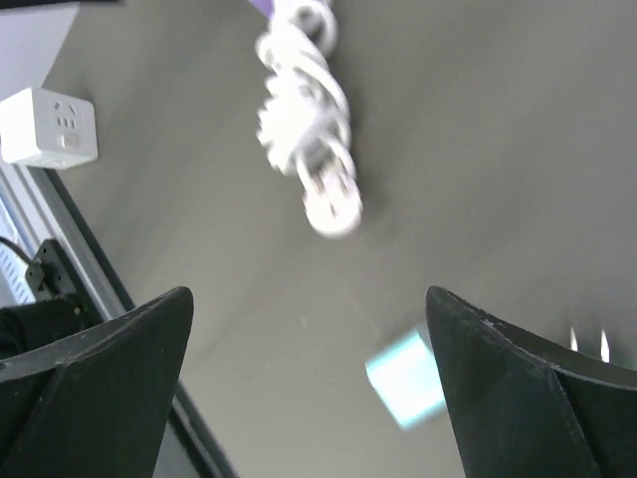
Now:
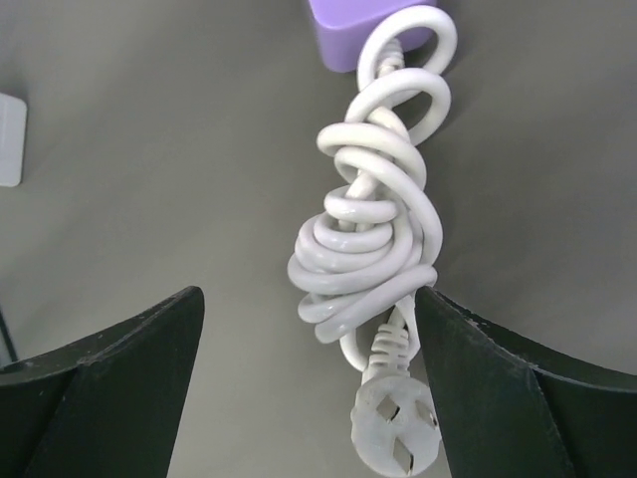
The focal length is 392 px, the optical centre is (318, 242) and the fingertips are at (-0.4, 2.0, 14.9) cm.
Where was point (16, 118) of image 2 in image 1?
[88, 114]
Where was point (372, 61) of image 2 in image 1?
out of view
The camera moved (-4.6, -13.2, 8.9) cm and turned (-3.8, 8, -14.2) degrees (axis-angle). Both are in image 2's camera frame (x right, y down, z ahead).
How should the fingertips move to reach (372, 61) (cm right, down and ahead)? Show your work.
Match in image 1: out of view, so can't triangulate
Estimated depth: about 14.7 cm
Right of the camera = (x - centre x) * depth / focal length = (372 - 318) * 14.7 / 392 = 2.0 cm
Down from the camera = (y - centre y) * depth / focal length = (61 - 242) * 14.7 / 392 = -6.8 cm
Offset = (right, down, depth) - fingertips = (2.0, -6.8, 14.7) - (-0.4, 2.0, 14.9) = (2.4, -8.8, -0.2) cm
Between the fingers? no
